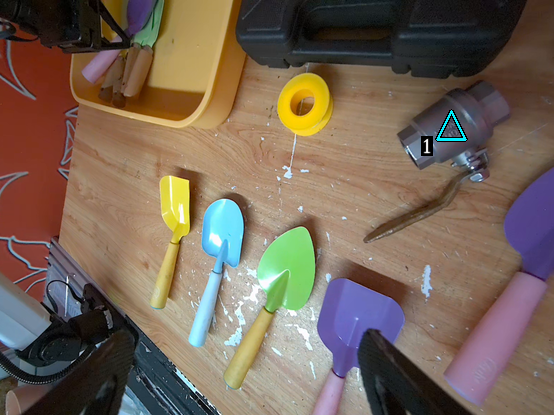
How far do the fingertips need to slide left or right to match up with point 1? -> Right: 0.159m
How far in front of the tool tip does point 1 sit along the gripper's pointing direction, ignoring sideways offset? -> 0.132m
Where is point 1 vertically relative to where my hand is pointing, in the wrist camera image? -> Up: 0.058m
